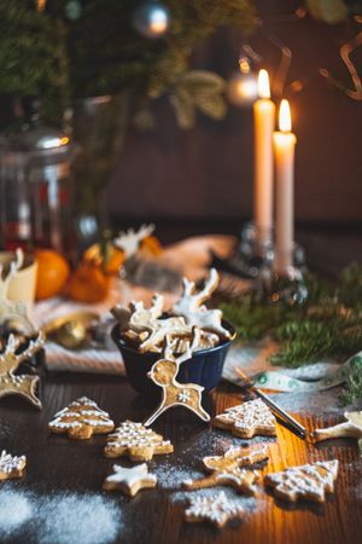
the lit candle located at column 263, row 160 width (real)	0.02 m
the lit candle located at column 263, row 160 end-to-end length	0.24 m
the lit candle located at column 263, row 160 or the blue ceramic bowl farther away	the lit candle
